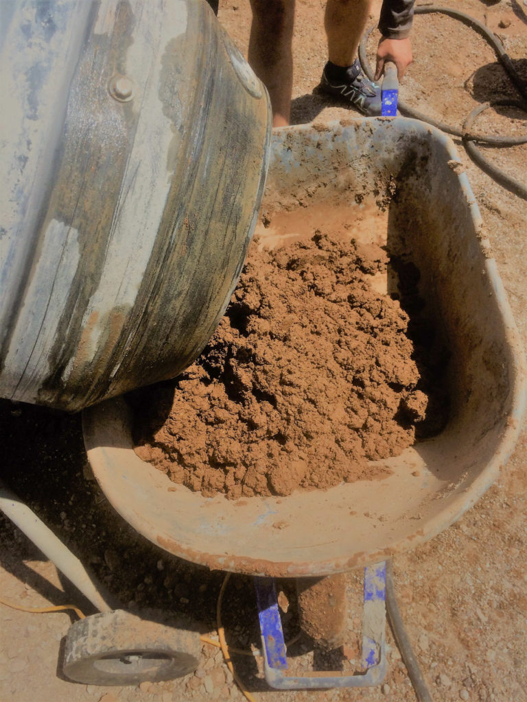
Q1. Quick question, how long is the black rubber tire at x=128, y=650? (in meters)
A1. I make the black rubber tire at x=128, y=650 about 0.2 m.

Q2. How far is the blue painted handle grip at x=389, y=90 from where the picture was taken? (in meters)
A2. 1.2 m, roughly.

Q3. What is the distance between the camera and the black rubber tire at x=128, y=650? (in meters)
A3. Its depth is about 1.0 m.

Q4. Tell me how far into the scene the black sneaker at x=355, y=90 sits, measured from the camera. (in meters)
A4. The black sneaker at x=355, y=90 sits about 2.0 m away.

